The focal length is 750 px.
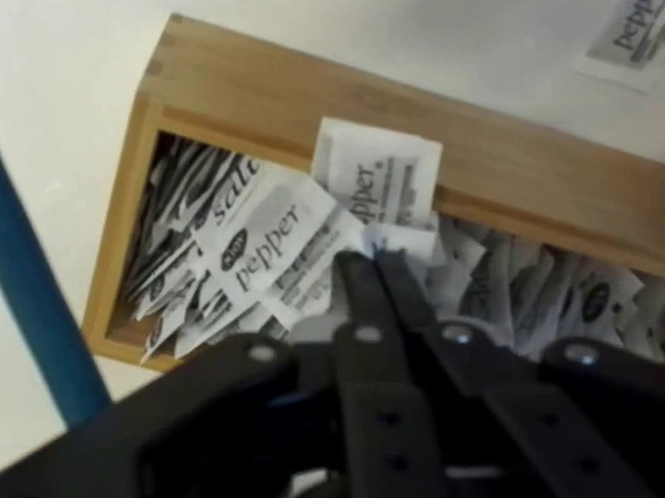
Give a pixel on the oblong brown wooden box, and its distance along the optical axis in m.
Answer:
(541,175), 0.222 m

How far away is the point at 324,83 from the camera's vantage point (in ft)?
0.73

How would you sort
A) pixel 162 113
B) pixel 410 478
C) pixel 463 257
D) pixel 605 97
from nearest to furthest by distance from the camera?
1. pixel 410 478
2. pixel 162 113
3. pixel 463 257
4. pixel 605 97

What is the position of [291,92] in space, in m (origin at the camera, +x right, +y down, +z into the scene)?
(-0.012, -0.044, 0.208)

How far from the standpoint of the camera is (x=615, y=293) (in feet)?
0.70

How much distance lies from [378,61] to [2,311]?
0.18 m

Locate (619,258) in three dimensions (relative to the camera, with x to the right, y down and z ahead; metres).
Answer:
(0.074, 0.002, 0.208)

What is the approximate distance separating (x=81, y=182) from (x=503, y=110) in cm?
14.6

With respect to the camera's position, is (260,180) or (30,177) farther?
(30,177)

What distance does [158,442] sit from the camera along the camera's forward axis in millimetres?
97

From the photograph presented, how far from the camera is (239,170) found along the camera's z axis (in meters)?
0.21

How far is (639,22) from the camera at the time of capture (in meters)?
0.24

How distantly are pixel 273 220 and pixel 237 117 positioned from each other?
1.09 inches

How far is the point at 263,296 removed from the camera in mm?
192

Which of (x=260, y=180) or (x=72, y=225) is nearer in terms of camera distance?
(x=260, y=180)

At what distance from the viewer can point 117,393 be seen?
1.059ft

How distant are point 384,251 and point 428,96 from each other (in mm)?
87

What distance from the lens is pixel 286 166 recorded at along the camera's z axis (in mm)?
189
